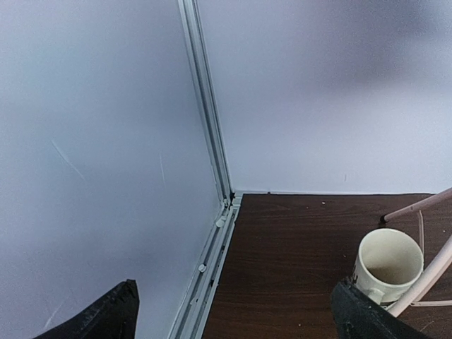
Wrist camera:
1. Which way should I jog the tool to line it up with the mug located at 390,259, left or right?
Right
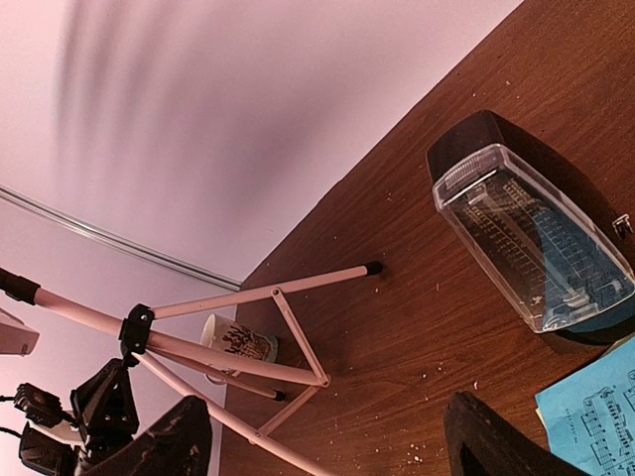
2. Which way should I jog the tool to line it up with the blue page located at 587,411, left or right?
Right
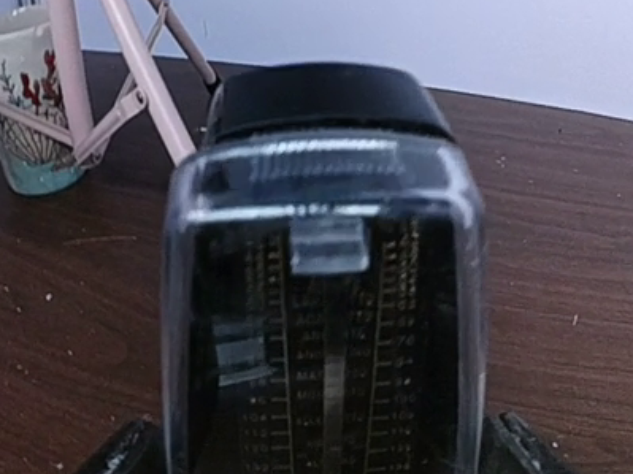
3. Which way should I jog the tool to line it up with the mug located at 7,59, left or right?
Left
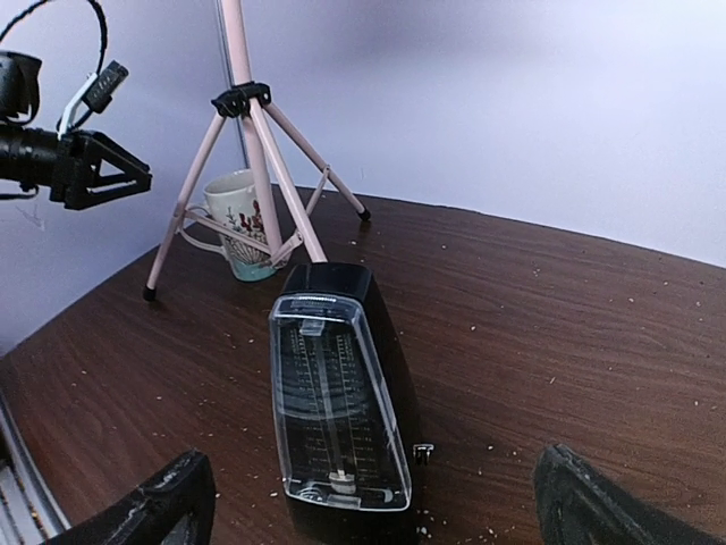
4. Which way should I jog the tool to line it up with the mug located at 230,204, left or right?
Left
